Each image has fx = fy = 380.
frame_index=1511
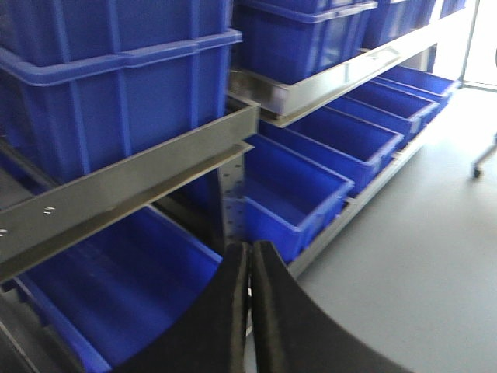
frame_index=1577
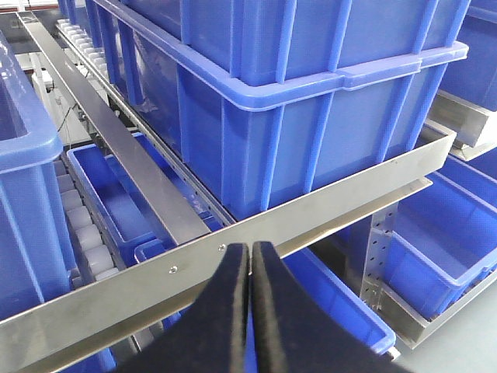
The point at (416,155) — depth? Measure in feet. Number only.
1.9
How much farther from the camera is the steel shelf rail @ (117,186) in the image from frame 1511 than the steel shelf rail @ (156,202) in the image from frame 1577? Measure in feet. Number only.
0.5
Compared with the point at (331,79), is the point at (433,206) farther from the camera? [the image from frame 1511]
yes
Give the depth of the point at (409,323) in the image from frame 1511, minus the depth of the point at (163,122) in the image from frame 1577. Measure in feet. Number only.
2.4
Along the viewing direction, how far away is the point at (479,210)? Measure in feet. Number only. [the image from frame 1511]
6.0
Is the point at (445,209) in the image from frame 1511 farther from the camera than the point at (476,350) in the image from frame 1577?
yes
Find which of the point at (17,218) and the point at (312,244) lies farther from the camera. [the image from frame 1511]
point at (312,244)
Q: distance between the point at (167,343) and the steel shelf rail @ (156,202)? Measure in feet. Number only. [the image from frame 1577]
1.2
